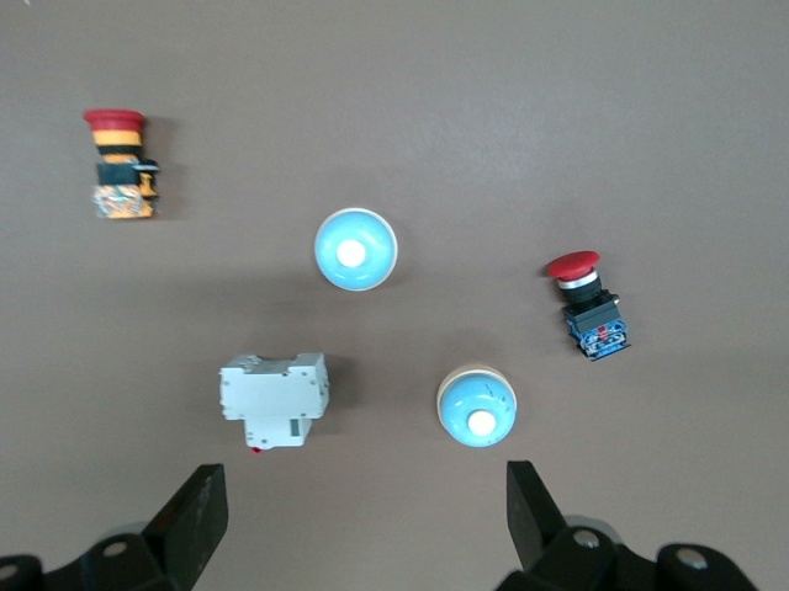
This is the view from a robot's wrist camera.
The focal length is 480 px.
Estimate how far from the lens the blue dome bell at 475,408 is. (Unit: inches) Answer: 14.2
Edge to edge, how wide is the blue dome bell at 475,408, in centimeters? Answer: 6.2
